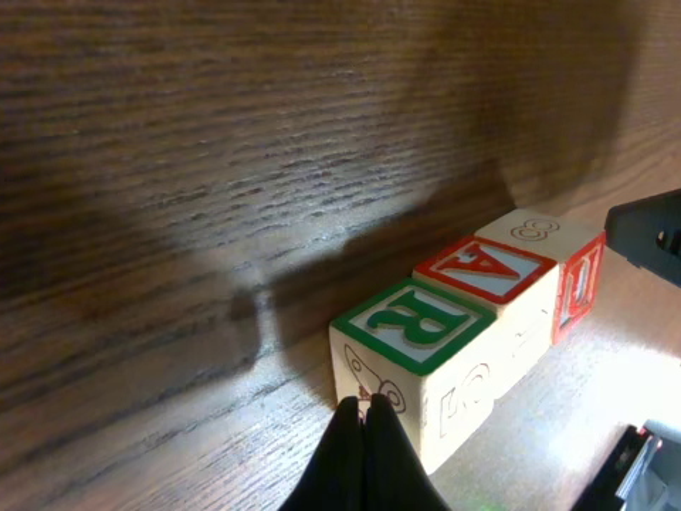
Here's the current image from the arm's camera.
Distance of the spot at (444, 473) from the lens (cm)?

About 18.2cm.

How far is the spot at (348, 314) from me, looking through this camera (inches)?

About 4.4in.

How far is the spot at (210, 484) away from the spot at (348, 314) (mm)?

About 48mm.

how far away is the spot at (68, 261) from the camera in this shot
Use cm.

About 7.1cm.

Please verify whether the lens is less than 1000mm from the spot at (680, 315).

Yes.

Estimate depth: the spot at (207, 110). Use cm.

About 7.8cm.

